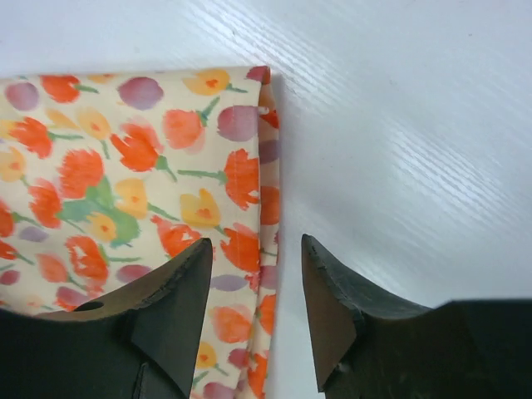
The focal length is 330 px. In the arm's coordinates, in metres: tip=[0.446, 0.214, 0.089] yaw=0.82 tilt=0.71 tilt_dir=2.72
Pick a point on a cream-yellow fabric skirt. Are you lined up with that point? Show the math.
Cream-yellow fabric skirt: at (125, 159)
Spot straight below the gripper: (284, 214)
Gap right in the picture ~ -0.100 m
Gap up in the picture ~ 0.034 m
Picture right, in the arm's axes = (cos(yaw), sin(yaw)) = (cos(0.82), sin(0.82)) = (0.682, 0.731)
Picture up, in the arm's axes = (-sin(yaw), cos(yaw)) = (-0.731, 0.682)
Move = gap right * picture right + gap up * picture up = -0.100 * (0.682, 0.731) + 0.034 * (-0.731, 0.682) = (-0.093, -0.050) m
New position = tip + move = (0.446, 0.214) + (-0.093, -0.050) = (0.353, 0.164) m
Distance to move = sqrt((-0.093)**2 + (-0.050)**2) = 0.106 m
Lined up (within 0.02 m)? 0.106 >= 0.02, so no
